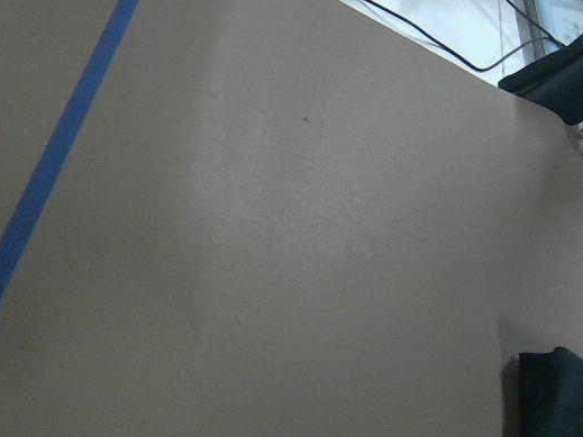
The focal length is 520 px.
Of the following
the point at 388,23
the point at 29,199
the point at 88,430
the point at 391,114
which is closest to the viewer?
the point at 88,430

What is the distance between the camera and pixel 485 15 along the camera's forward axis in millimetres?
668

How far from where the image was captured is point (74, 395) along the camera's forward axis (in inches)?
8.35

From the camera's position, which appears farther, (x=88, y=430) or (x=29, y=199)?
(x=29, y=199)

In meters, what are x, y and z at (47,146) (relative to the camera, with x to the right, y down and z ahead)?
(-0.115, -0.034, 0.243)

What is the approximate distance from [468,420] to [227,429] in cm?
14.0

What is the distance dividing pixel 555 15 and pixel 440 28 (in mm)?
217

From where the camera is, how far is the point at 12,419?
20.0 centimetres

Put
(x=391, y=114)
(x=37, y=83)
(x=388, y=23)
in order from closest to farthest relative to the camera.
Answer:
(x=37, y=83) < (x=391, y=114) < (x=388, y=23)

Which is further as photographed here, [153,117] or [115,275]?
[153,117]

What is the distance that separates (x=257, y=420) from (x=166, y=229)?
9.9 centimetres

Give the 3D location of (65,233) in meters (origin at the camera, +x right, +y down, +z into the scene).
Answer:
(-0.101, 0.007, 0.233)

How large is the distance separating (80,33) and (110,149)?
0.070 metres

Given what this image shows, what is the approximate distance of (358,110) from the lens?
0.346 metres

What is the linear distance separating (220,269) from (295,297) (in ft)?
0.141

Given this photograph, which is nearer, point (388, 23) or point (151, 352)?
point (151, 352)

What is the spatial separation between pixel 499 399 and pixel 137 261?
0.219m

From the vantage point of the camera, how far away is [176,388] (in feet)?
0.759

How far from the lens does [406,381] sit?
0.938 feet

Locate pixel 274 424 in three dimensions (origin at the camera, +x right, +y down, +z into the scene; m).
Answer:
(-0.008, 0.095, 0.245)

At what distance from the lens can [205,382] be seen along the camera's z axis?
23.8cm

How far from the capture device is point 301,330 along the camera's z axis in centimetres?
26.9

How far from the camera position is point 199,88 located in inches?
11.57
